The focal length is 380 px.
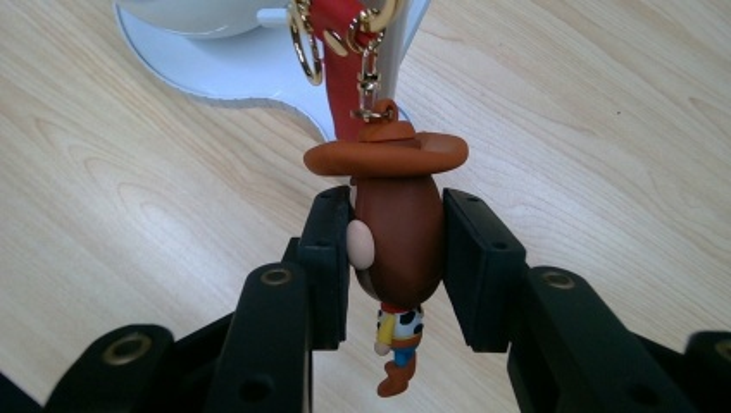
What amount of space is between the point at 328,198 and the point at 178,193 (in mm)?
190

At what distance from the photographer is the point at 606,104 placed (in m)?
0.26

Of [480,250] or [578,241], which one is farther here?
[578,241]

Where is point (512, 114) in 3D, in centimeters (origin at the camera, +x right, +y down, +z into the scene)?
(10.3, -6.4, 26.0)

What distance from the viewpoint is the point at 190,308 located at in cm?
24.5

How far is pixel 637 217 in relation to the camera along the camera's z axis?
0.25m

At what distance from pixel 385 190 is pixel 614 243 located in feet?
0.75

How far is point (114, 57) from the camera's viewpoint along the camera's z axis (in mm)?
263

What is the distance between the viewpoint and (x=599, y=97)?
0.861ft

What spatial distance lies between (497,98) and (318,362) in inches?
8.50

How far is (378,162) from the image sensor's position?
9.0 centimetres

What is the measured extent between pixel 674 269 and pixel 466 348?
0.497 feet

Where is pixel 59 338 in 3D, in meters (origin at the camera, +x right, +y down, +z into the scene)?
(-0.199, 0.086, 0.243)

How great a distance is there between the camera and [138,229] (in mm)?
250

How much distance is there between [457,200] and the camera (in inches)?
3.89

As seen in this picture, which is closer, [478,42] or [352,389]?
[352,389]

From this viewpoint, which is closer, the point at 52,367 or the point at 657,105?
the point at 52,367

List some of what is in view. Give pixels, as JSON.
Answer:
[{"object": "red strap", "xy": [345, 52]}]
